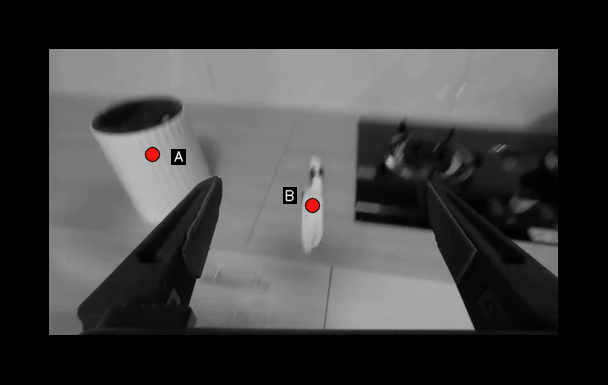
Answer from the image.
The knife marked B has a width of 4.5 cm.
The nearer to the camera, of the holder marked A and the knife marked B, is the holder.
